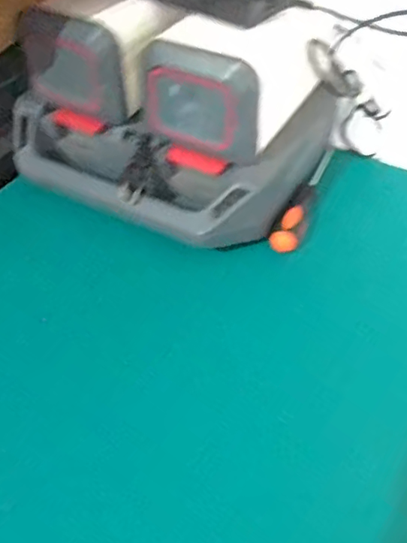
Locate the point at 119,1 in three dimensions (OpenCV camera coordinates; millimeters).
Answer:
(-75, -242, 484)

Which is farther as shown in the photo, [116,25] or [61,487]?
[61,487]

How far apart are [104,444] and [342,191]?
0.382 metres

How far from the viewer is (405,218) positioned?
1.956ft

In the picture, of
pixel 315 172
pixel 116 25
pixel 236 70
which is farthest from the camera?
pixel 315 172

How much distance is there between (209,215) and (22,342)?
260mm

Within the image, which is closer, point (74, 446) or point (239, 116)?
point (239, 116)

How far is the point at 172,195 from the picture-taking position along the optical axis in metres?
0.515

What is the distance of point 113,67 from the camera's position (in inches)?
18.99

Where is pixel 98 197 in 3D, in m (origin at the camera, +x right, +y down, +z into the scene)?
(-0.101, -0.072, 0.530)

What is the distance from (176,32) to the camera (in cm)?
44.9

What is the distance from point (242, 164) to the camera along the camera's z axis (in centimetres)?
47.1

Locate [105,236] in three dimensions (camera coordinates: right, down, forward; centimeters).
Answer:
(-9.8, -3.6, 54.8)

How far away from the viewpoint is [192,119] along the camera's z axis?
1.498 ft

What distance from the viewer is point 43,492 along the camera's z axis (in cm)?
58.9

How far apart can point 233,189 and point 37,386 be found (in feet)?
1.022

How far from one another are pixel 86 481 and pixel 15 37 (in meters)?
0.452

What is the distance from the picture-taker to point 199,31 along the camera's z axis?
0.457 meters

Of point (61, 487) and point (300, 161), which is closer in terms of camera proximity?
point (300, 161)

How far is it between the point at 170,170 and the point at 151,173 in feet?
0.064

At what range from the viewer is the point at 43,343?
591mm

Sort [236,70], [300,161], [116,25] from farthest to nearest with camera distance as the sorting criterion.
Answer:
[300,161] → [116,25] → [236,70]

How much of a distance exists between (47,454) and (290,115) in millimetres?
443
